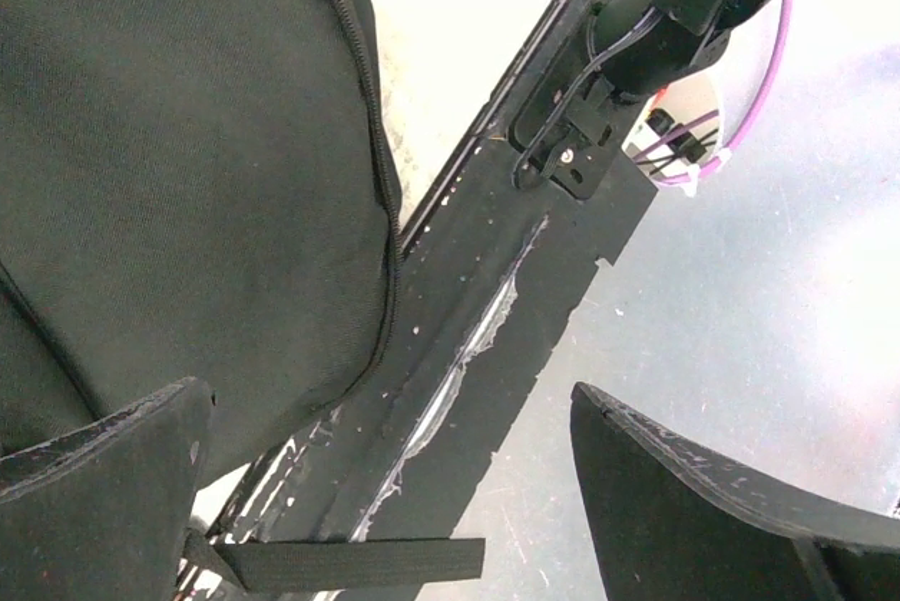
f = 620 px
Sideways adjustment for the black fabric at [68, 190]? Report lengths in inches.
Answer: Just about 5.4 inches left.
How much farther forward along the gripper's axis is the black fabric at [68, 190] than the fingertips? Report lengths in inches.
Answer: The black fabric at [68, 190]: 4.6 inches.
